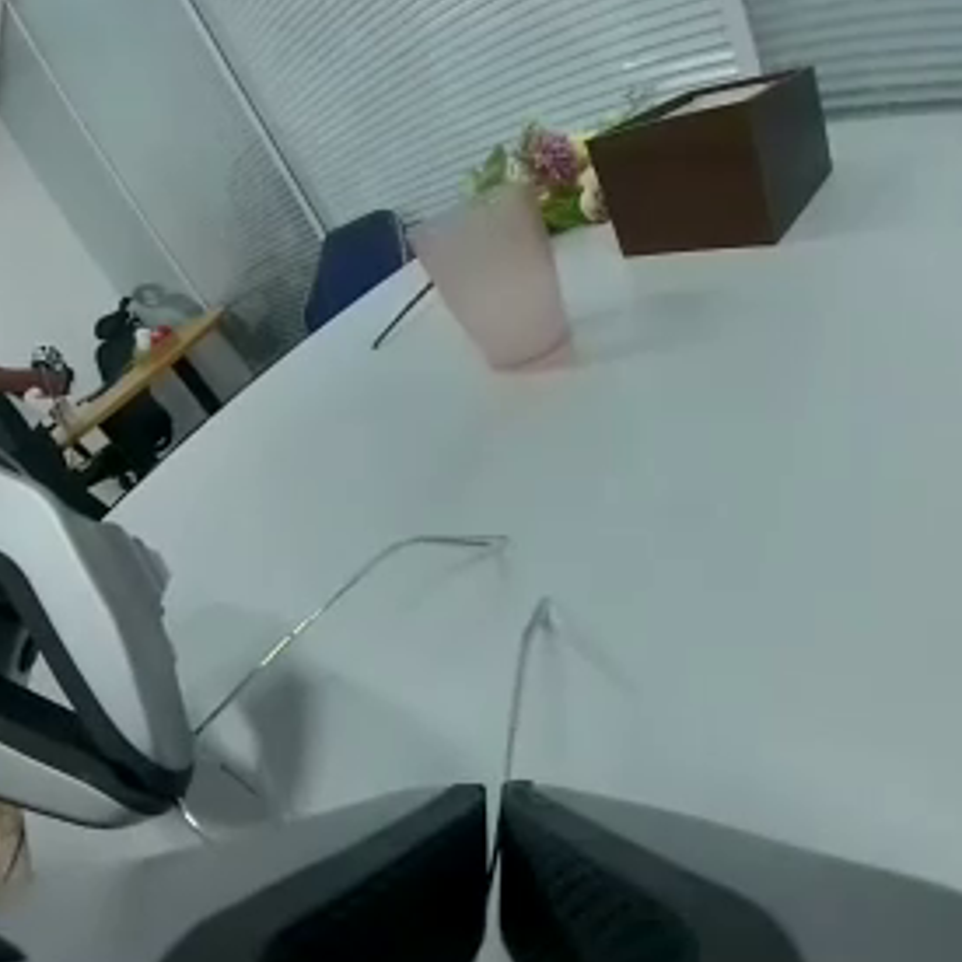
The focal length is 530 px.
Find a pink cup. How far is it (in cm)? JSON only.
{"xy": [505, 274], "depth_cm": 28.0}
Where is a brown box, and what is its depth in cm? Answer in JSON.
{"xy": [708, 162], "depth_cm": 29.7}
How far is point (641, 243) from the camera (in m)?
0.38
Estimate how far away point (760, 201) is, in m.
0.30
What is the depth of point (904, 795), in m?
0.10
